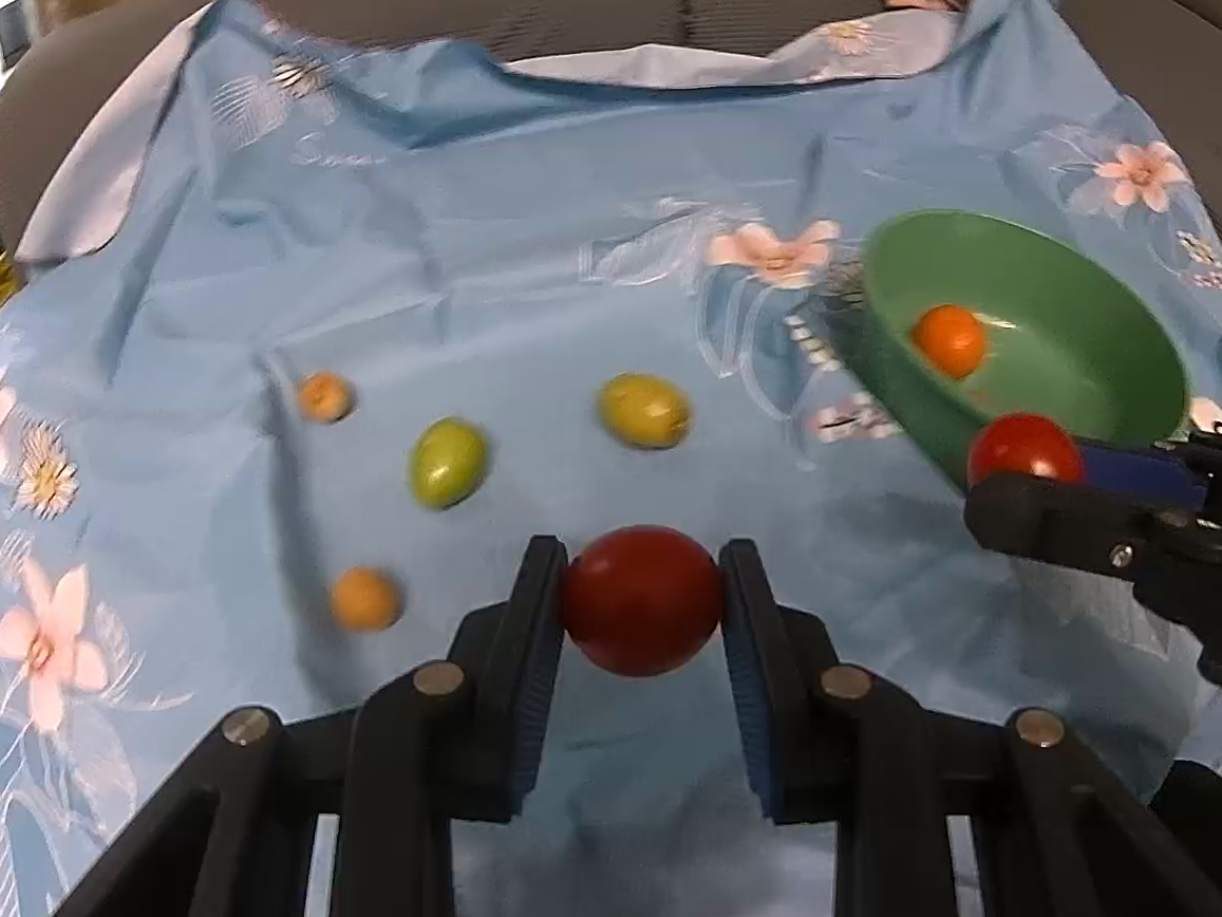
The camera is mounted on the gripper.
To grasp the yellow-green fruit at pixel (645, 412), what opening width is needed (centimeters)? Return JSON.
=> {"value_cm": 4.3}
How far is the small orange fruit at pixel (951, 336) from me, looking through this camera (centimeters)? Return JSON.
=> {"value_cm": 34.0}
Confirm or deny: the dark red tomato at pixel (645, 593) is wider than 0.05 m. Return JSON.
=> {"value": false}
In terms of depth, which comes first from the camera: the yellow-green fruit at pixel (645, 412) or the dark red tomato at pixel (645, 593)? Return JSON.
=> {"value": "dark red tomato"}
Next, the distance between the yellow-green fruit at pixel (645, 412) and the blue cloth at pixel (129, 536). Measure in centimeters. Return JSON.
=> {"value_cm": 27.1}
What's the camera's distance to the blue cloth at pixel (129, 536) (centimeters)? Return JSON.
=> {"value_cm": 23.9}
